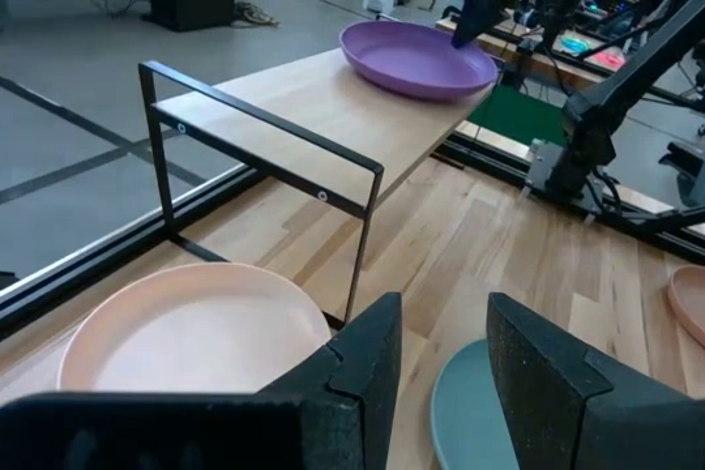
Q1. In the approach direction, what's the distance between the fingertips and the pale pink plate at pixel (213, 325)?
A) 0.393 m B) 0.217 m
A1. B

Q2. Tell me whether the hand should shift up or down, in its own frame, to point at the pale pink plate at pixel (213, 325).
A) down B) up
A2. A

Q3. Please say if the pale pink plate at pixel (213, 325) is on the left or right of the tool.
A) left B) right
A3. A

